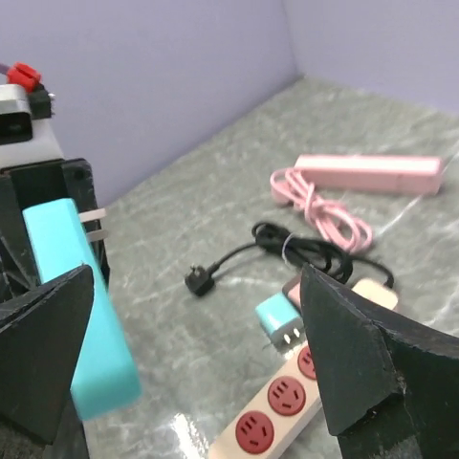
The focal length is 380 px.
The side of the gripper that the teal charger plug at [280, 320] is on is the right.
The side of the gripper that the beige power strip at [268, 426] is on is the right.
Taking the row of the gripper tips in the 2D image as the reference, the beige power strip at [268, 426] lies below it.
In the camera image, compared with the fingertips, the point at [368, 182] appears higher.
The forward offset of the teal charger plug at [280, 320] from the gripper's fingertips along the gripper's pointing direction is 4.4in.
